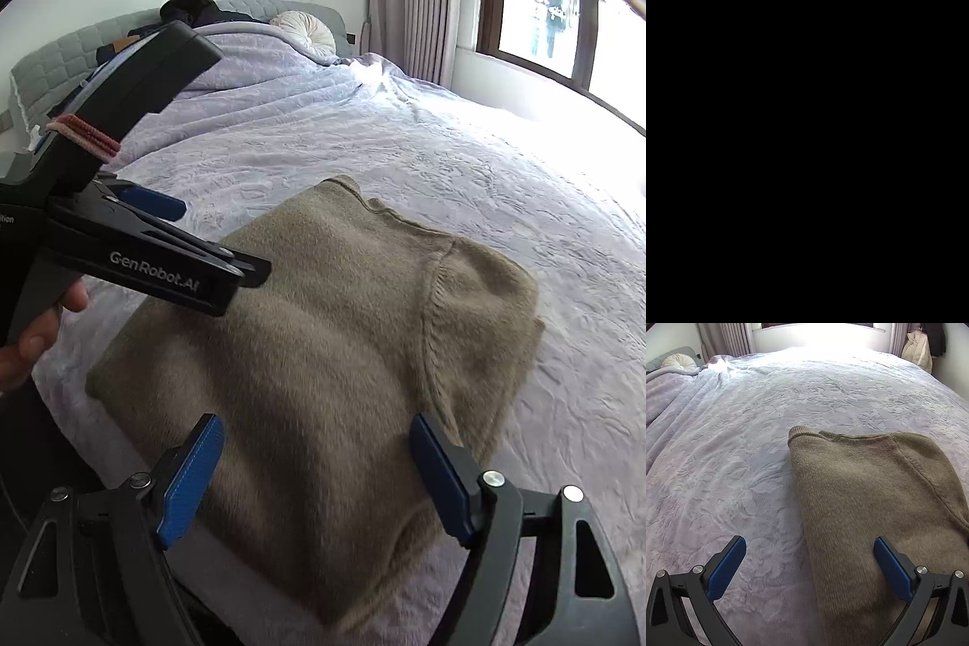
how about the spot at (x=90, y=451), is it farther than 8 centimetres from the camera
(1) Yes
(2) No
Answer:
1
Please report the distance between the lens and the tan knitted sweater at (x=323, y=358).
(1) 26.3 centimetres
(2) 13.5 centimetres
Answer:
2
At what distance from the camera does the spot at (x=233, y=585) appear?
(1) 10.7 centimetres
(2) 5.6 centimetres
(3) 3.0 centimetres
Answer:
1
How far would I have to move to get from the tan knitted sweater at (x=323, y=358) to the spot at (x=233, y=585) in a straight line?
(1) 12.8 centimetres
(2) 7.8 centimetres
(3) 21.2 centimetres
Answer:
1
